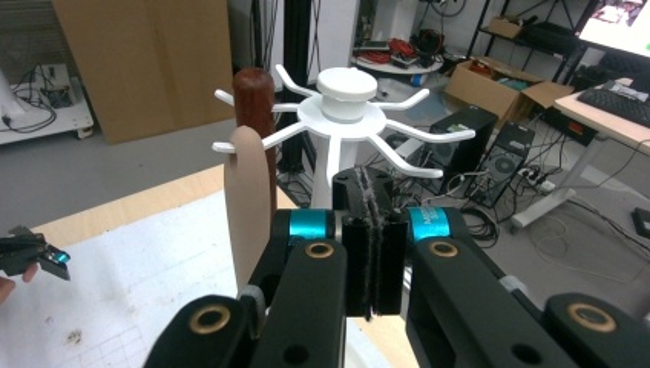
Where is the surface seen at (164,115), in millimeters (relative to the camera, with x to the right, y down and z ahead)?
(-894, -374, 1846)

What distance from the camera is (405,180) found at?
172.5cm

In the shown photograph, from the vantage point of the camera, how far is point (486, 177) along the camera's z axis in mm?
1588

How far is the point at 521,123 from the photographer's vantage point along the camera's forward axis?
2355 mm

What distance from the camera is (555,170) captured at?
76.20 inches

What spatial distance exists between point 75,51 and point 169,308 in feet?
5.057

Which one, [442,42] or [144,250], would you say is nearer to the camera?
[144,250]

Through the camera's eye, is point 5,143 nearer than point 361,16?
Yes

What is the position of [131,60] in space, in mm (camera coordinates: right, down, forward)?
(-947, -597, 1612)

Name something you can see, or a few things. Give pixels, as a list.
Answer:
- white hanging rack (339, 108)
- dark-handled utensil (253, 100)

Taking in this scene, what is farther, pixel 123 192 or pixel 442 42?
pixel 442 42

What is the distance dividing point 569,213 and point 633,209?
1.289ft

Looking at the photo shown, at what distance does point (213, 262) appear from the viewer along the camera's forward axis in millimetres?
564

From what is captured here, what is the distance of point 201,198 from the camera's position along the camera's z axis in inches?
26.65

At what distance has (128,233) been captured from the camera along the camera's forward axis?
0.594 metres

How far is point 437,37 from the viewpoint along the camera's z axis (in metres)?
2.874

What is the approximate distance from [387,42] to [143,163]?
2.101 meters

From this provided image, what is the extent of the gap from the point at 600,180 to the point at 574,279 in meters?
0.912
